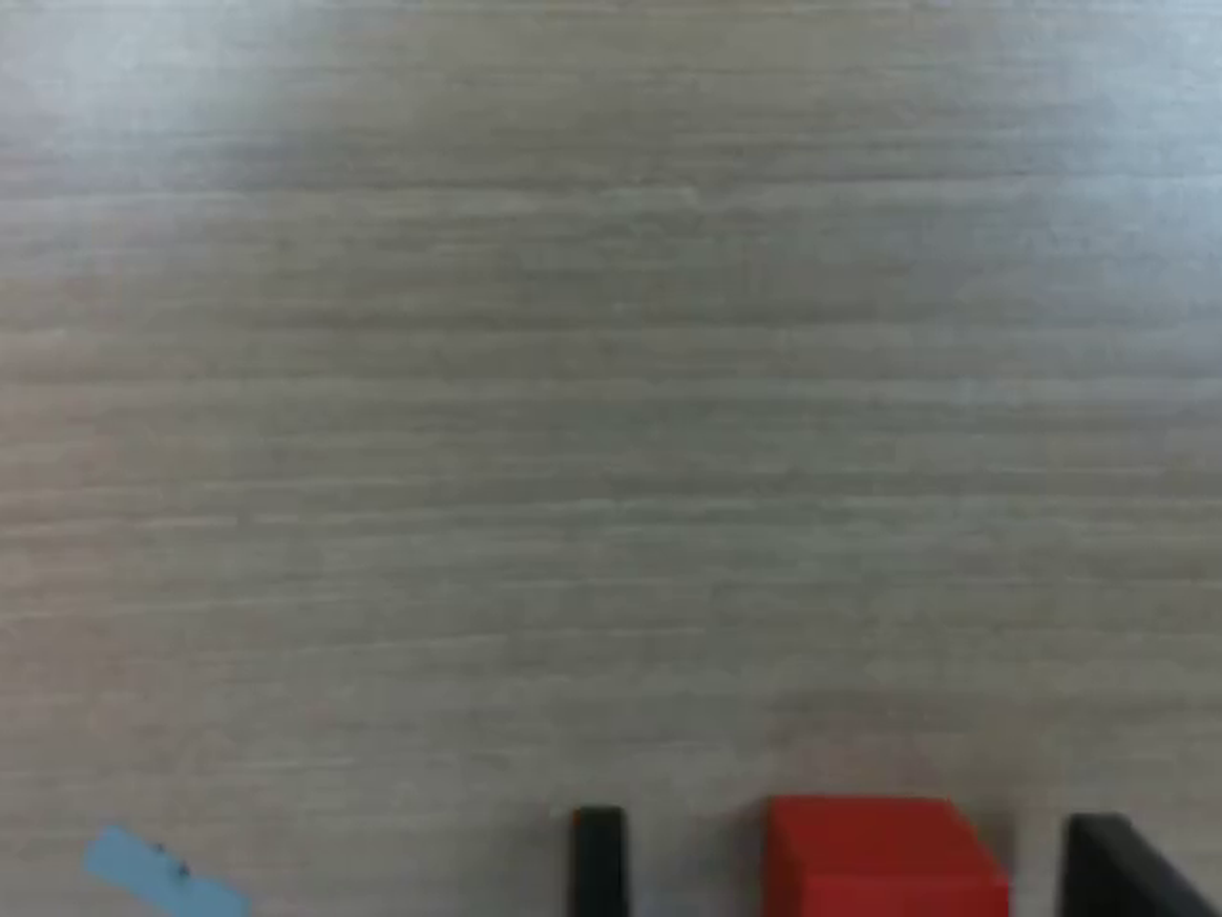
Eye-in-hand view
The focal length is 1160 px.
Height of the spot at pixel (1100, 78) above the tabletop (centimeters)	0.0
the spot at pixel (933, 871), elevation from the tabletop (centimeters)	2.3
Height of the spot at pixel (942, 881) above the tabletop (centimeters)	2.5
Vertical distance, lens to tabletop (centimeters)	15.7
